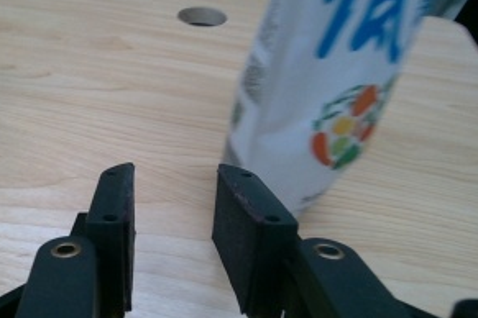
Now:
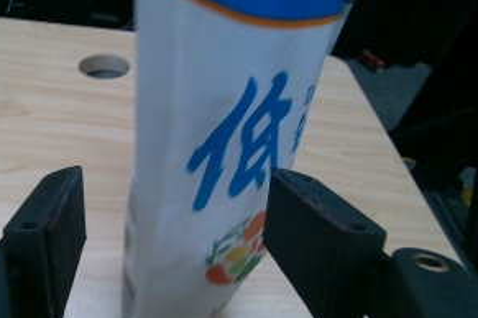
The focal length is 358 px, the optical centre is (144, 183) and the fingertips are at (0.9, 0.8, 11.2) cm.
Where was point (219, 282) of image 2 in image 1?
[319, 159]
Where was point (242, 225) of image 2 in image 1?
[354, 91]
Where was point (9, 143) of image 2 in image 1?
[114, 69]
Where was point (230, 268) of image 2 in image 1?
[333, 144]
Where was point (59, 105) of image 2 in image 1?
[160, 44]
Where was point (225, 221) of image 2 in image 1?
[342, 78]
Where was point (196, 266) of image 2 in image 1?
[304, 128]
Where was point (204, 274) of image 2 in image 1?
[309, 140]
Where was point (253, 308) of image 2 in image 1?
[339, 219]
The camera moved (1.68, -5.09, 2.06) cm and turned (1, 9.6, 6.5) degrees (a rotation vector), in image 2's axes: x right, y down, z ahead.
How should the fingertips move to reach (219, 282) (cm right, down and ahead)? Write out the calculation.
Same point in image 1: (319, 159)
Lens distortion: small
Without the rotation = (319, 159) rotated by (-1, -9.6, -6.5) degrees = (246, 151)
Shift in y = 151 - 282 = -131 px
Pixels from centre = 151 - 183 = -32 px
Depth = (focal length × move down - pixels from centre × move ahead) / shift = (358 × (-5.09) - (-32) × 2.06) / (-131) = (-1822.22 - (-65.92)) / (-131) = -1756.3 / (-131) = 13.4 cm
Right of the camera = (x - centre x) × depth / focal length = (219 - 144) × 13.4 / 358 = 2.8 cm
Down from the camera = (y - centre y) × depth / focal length = (282 - 183) × 13.4 / 358 = 3.7 cm
From the fingertips = (right, down, depth) - fingertips = (2.8, 3.7, 13.4) - (0.9, 0.8, 11.2) = (1.9, 2.9, 2.2) cm
Between the fingers? no
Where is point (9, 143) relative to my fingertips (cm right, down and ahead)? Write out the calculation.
Same point in image 1: (114, 69)
Lens distortion: small
Without the rotation = (114, 69) rotated by (-1, -9.6, -6.5) degrees = (40, 80)
Shift in y = 80 - 143 = -63 px
Pixels from centre = 80 - 183 = -103 px
Depth = (focal length × move down - pixels from centre × move ahead) / shift = (358 × (-5.09) - (-103) × 2.06) / (-63) = (-1822.22 - (-212.18)) / (-63) = -1610.04 / (-63) = 25.6 cm
Right of the camera ≈ -9.8 cm
Down from the camera ≈ -2.9 cm
From the fingertips = (right, down, depth) - fingertips = (-9.8, -2.9, 25.6) - (0.9, 0.8, 11.2) = (-10.7, -3.7, 14.4) cm
Between the fingers? no
